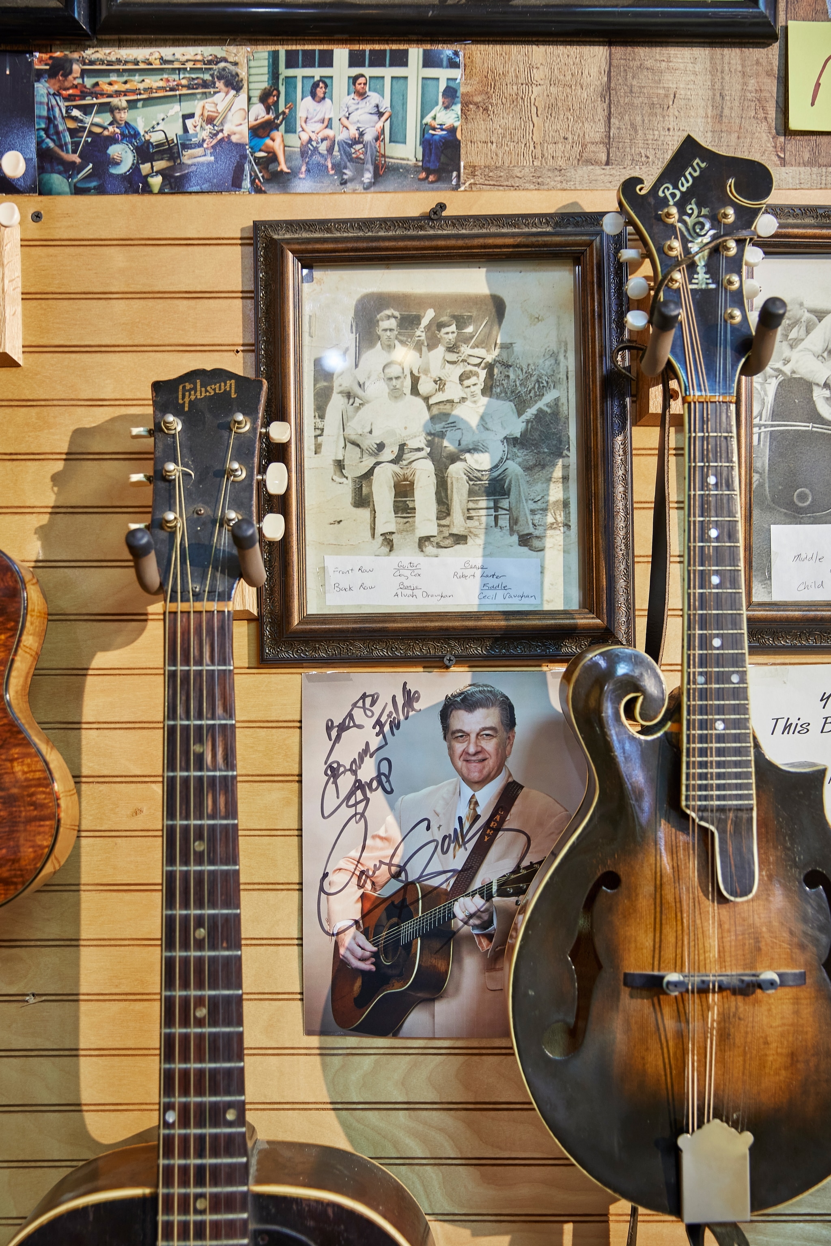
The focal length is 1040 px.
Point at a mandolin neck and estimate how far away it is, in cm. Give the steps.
Position in the image: (719, 649)
Opposite edges: (704, 399), (730, 896)
Size in pixels = sqrt((730 - 704)**2 + (896 - 399)**2) = 498 px
Physical size ~ 30.8 cm
Distance from the camera = focal length * physical size / size in pixels = 1040 * 30.8 / 498 = 64.3 cm
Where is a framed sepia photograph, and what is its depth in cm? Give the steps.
Position in the image: (445, 439)
Opposite edges: (434, 211), (456, 656)
Size in pixels = sqrt((456 - 434)**2 + (656 - 211)**2) = 446 px
Physical size ~ 31.5 cm
Distance from the camera = focal length * physical size / size in pixels = 1040 * 31.5 / 446 = 73.5 cm
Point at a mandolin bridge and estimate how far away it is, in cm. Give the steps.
Position in the image: (715, 981)
Opposite edges: (623, 983), (804, 980)
Size in pixels = sqrt((804 - 623)**2 + (983 - 980)**2) = 181 px
Physical size ~ 10.7 cm
Distance from the camera = focal length * physical size / size in pixels = 1040 * 10.7 / 181 = 61.5 cm
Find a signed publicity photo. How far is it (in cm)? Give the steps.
Position in the image: (425, 844)
Opposite edges: (383, 1033), (457, 674)
Size in pixels = sqrt((457 - 383)**2 + (1033 - 674)**2) = 367 px
Physical size ~ 25.5 cm
Distance from the camera = focal length * physical size / size in pixels = 1040 * 25.5 / 367 = 72.3 cm
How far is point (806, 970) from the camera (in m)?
0.62
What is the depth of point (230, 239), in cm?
74.3
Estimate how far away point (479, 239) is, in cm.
73.0
